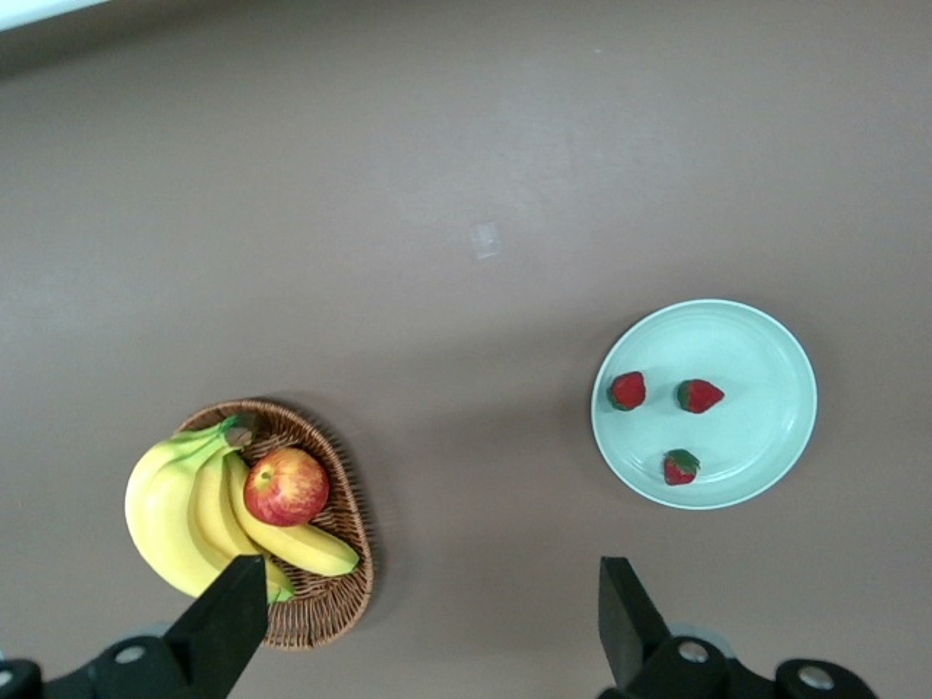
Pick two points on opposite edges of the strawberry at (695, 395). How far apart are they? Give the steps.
Actual span ~ 3.3 cm
Edge pixels: (679, 387), (713, 404)
Apparent span = sqrt((713 - 679)**2 + (404 - 387)**2) = 38 px
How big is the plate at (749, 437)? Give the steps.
Actual span ~ 19.6 cm
Edge pixels: (591, 404), (816, 404)
Apparent span = 816 - 591 = 225 px
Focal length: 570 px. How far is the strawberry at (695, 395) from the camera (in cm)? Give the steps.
Depth = focal length * actual span / apparent span = 570 * 3.3 / 38 = 49.5 cm
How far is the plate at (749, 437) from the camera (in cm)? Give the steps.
Depth = focal length * actual span / apparent span = 570 * 19.6 / 225 = 49.7 cm
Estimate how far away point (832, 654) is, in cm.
56.2
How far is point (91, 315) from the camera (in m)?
0.583
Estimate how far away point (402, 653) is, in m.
0.619
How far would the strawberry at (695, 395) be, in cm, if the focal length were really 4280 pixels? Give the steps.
Depth = focal length * actual span / apparent span = 4280 * 3.3 / 38 = 371.7 cm
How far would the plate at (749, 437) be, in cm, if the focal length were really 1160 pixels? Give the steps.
Depth = focal length * actual span / apparent span = 1160 * 19.6 / 225 = 101.0 cm
